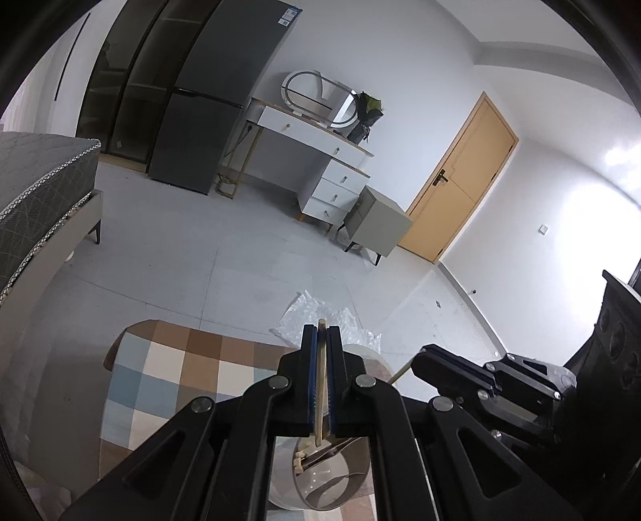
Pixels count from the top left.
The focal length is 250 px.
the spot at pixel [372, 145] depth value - 77.1 in
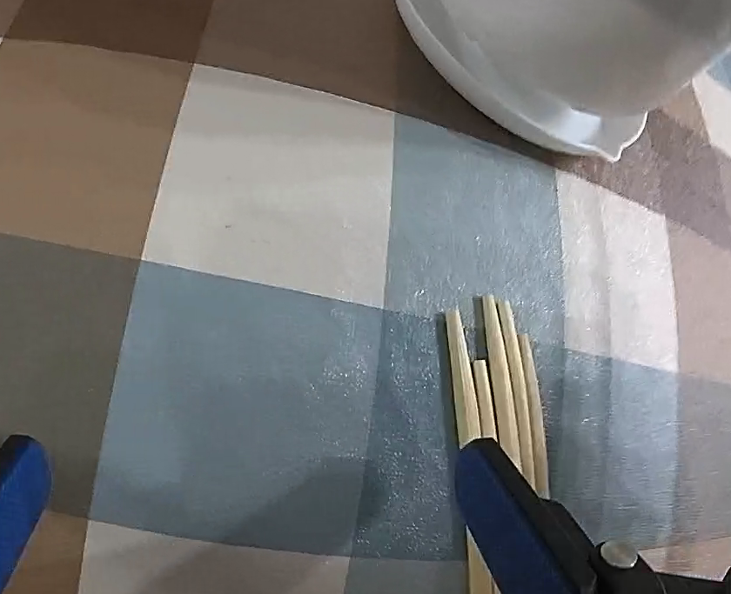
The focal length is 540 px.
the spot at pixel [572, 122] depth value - 6.2 in
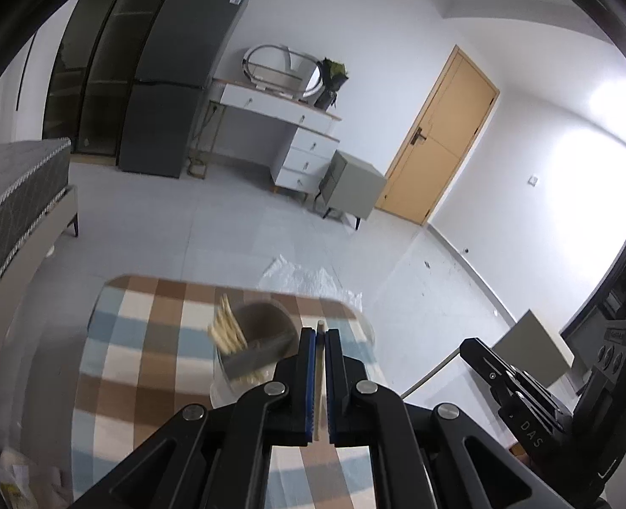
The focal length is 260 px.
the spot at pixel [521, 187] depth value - 80.2 in
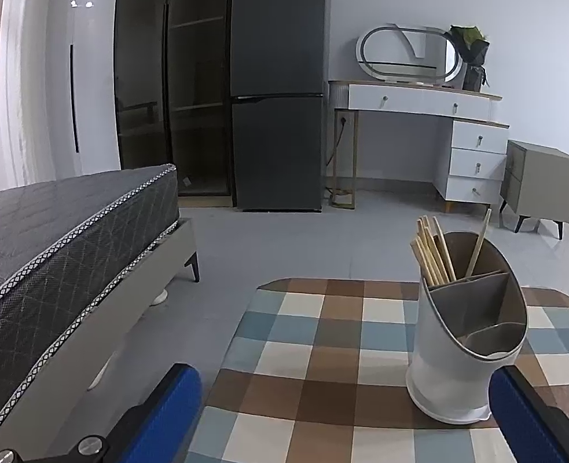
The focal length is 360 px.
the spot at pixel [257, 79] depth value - 67.5 in
